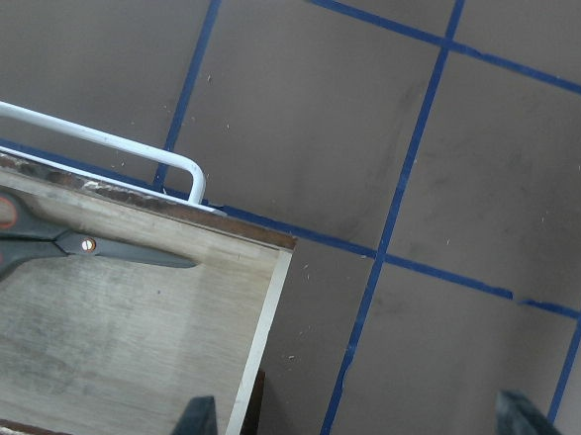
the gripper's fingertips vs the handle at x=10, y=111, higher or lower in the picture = lower
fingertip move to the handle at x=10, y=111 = 22.6 cm left, then 12.9 cm up, then 16.7 cm forward
